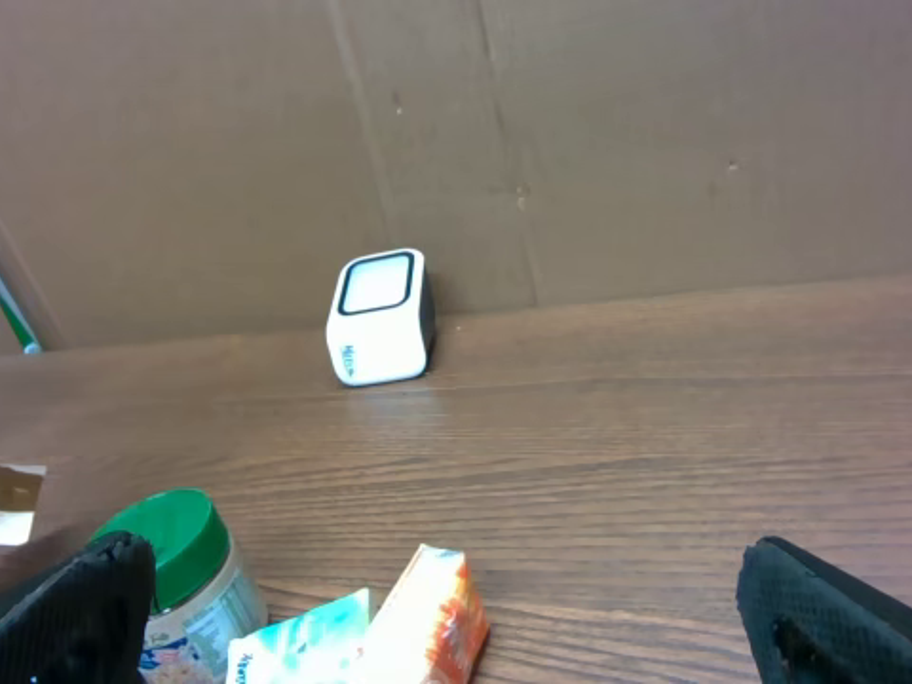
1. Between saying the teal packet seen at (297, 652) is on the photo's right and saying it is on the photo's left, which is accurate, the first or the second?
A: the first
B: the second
B
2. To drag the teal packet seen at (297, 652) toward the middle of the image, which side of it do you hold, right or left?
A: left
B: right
B
